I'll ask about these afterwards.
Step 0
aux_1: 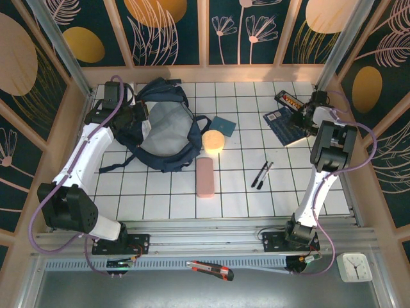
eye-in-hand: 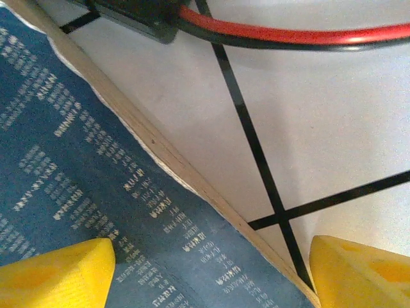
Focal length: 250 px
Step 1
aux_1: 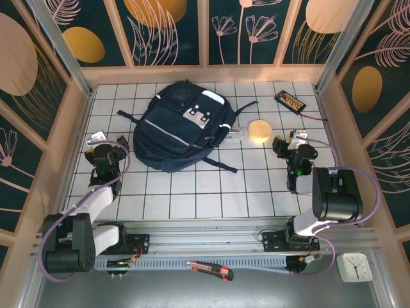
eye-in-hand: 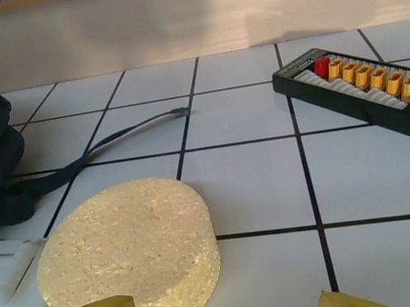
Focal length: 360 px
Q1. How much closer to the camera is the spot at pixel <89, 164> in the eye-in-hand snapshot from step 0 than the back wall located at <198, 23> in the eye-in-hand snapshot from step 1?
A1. 35.2 cm

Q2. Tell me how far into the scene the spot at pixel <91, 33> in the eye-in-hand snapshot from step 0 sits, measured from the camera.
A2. about 10.0 cm

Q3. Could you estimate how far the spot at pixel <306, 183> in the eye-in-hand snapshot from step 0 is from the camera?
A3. about 9.5 cm

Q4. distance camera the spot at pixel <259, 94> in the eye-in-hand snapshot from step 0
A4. about 9.4 cm

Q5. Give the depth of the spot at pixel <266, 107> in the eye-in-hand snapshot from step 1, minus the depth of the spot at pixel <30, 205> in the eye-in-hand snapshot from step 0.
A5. 24.4 cm

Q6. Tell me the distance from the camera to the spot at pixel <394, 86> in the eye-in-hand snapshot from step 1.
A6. about 28.8 cm

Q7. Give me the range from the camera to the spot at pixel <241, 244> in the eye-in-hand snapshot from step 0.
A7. about 9.3 cm

